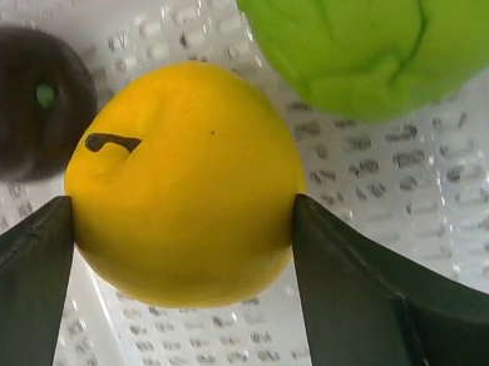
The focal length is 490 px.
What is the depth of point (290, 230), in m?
0.14
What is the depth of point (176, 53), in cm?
19.8
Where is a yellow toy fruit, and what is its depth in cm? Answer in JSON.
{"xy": [184, 178], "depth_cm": 12.8}
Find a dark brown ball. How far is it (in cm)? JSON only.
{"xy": [6, 99], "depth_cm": 16.7}
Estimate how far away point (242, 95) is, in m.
0.14
